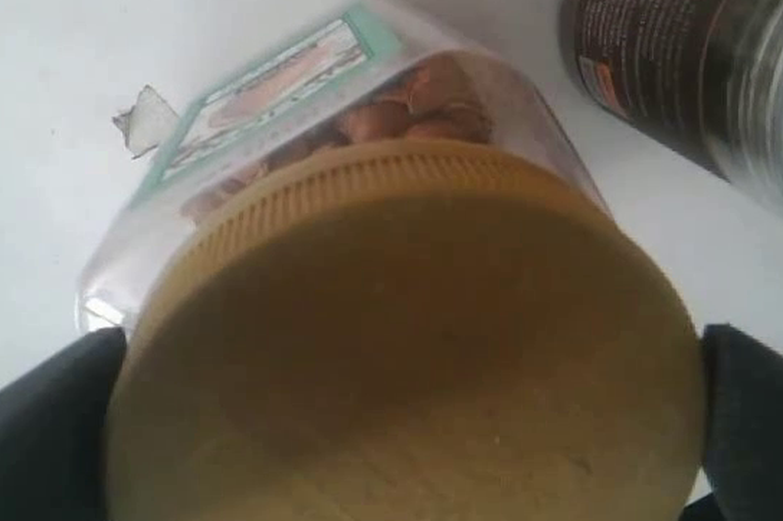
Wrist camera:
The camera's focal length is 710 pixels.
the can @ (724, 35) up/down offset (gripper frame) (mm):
up by 48
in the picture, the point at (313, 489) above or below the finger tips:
below
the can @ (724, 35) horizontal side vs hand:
right
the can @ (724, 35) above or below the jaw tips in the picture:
above
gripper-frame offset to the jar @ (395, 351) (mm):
left by 3; up by 22; back by 25
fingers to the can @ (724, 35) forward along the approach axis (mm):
58
